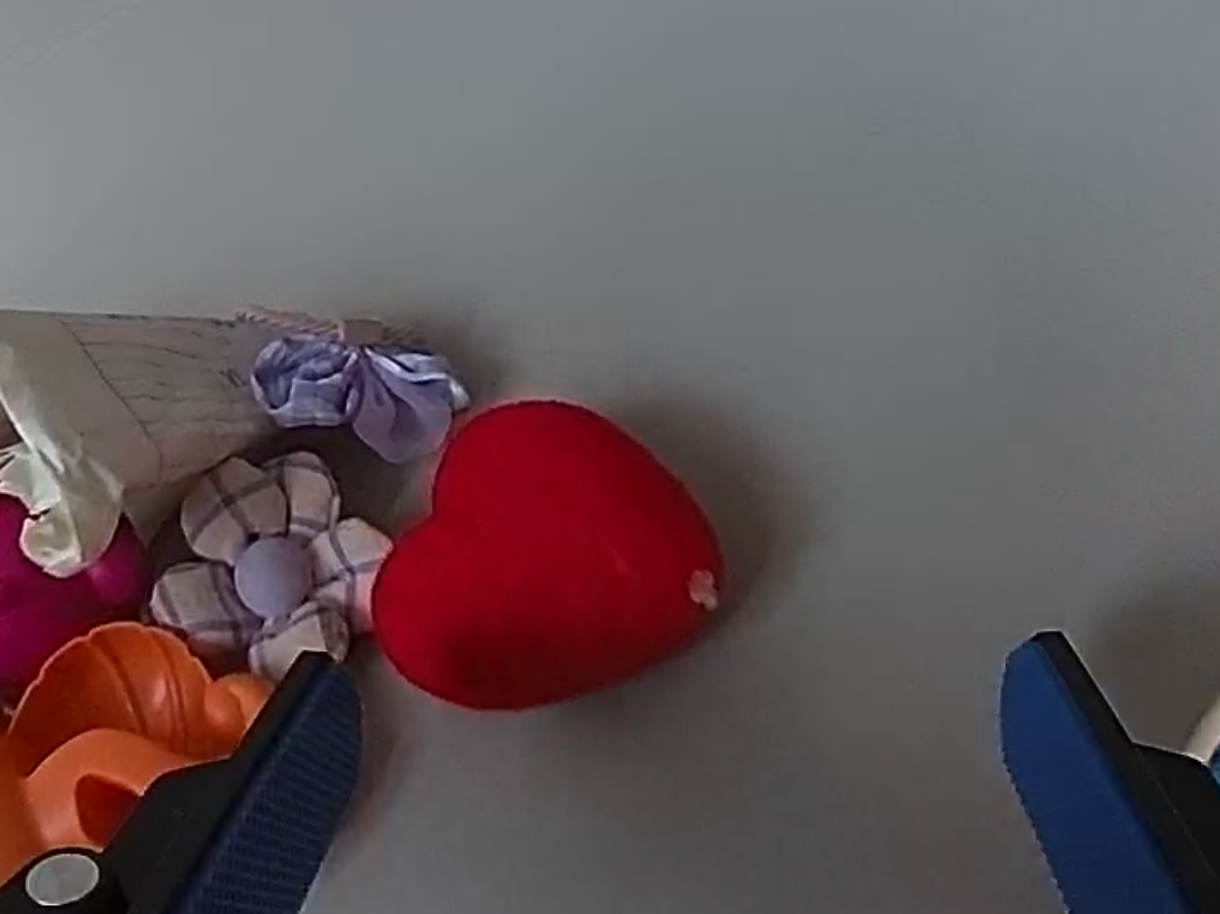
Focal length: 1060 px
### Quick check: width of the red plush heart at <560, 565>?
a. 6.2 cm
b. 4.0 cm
b.

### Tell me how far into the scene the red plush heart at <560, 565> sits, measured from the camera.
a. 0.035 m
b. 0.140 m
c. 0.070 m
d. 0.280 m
b.

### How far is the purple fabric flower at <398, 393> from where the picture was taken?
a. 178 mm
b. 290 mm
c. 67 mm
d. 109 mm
a.

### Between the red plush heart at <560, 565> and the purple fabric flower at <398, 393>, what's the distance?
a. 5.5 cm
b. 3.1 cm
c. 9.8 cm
a.

